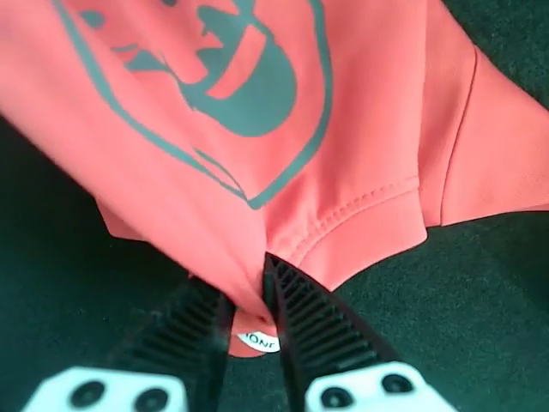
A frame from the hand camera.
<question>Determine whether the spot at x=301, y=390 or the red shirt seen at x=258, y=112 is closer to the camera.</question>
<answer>spot at x=301, y=390</answer>
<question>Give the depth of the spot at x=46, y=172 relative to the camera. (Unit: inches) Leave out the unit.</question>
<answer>7.2</answer>
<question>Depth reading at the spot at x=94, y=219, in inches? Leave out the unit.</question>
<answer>7.5</answer>
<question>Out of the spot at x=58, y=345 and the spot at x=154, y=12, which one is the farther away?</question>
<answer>spot at x=58, y=345</answer>
